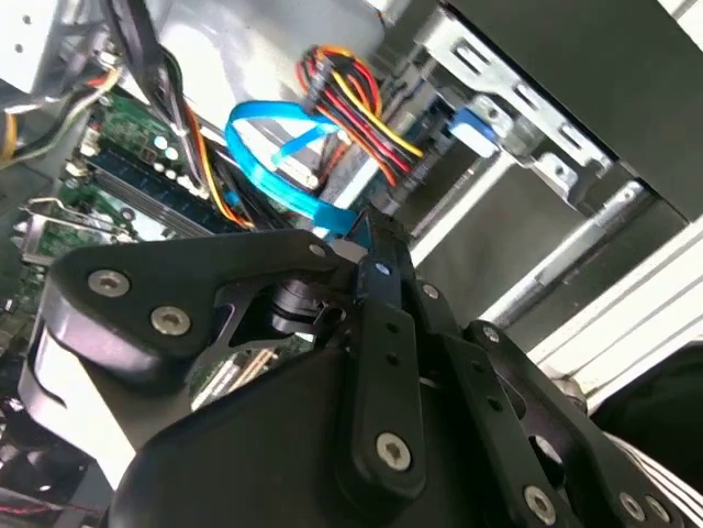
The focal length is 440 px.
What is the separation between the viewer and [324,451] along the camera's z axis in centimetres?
6.6

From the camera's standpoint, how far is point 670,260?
0.37 metres

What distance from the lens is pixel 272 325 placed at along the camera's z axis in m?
0.11

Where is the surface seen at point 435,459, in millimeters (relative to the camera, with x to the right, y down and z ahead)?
(15, 34, 74)

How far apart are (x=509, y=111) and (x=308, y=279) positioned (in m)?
0.10

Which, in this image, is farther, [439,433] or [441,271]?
[441,271]

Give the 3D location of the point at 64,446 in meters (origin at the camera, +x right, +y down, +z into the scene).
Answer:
(-0.212, 0.137, 0.320)

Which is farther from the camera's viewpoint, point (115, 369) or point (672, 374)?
point (672, 374)

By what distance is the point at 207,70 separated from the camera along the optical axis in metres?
0.30

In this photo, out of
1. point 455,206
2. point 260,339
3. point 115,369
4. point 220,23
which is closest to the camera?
point 115,369

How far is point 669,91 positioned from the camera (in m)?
0.14

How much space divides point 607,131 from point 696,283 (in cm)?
33.3

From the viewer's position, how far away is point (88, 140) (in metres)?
0.29

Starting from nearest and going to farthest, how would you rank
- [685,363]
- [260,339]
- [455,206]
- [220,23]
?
1. [260,339]
2. [455,206]
3. [220,23]
4. [685,363]

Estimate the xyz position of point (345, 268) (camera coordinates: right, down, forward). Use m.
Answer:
(-0.001, 0.002, 0.118)

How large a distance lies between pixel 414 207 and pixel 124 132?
0.23 meters

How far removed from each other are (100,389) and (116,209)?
11.92 inches

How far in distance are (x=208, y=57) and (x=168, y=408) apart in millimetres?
280

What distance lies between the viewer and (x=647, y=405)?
27.54 inches

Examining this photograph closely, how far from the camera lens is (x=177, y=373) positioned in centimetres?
7.0

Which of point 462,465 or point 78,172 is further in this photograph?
point 78,172

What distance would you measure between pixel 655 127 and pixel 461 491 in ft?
0.44

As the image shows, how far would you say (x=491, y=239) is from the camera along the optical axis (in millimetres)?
254
